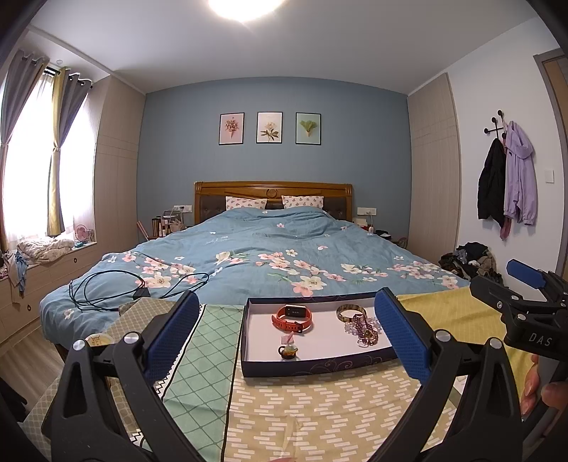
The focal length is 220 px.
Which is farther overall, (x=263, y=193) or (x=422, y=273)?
(x=263, y=193)

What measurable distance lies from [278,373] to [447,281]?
835 millimetres

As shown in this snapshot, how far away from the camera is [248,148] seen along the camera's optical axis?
7.784 feet

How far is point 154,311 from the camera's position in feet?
1.203

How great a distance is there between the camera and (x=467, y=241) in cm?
149.3

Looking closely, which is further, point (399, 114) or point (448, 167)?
point (399, 114)

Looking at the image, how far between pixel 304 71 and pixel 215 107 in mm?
1169

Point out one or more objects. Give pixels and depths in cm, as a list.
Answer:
- bed [270,249]: 103.8 cm
- patterned cloth [320,402]: 19.8 cm

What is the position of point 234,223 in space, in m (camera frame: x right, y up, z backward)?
(-0.447, 0.052, -1.843)

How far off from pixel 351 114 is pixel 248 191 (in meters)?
1.562

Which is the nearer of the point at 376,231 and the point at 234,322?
the point at 234,322

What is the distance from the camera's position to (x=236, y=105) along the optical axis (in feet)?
7.504

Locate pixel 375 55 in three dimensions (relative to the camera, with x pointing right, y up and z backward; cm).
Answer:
(89.4, 175.6, -155.1)

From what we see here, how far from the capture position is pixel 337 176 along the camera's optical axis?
96.25 inches

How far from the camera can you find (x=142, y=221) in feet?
8.091

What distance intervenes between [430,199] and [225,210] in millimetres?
2314

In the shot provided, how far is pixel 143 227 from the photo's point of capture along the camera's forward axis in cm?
243.8

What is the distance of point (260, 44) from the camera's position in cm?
153.3
